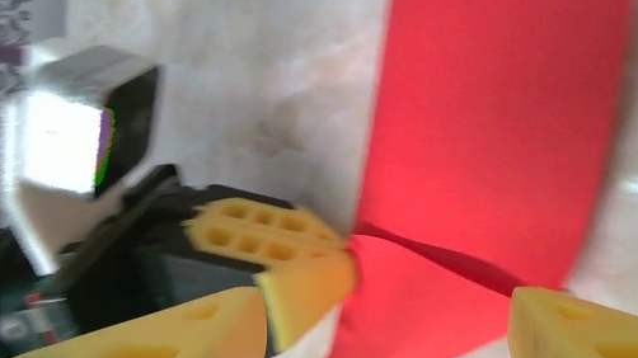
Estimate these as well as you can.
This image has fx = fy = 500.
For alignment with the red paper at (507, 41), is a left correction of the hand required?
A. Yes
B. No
B. No
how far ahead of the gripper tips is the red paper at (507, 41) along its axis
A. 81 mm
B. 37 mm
A. 81 mm
